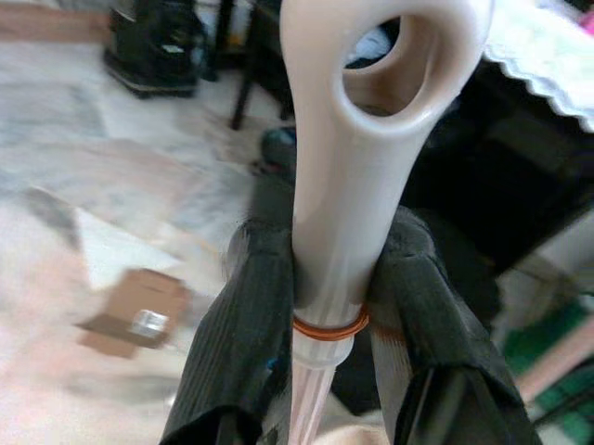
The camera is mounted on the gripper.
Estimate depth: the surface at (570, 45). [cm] I'd estimate 73.1 cm.
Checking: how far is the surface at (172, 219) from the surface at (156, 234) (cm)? Roughly 6.5 cm in a straight line.
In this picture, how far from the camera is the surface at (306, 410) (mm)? It's about 131 mm away.
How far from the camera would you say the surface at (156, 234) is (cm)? 96.8 cm.
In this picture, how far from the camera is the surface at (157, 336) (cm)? Somewhere near 80.7 cm.
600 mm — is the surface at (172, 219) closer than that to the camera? No.
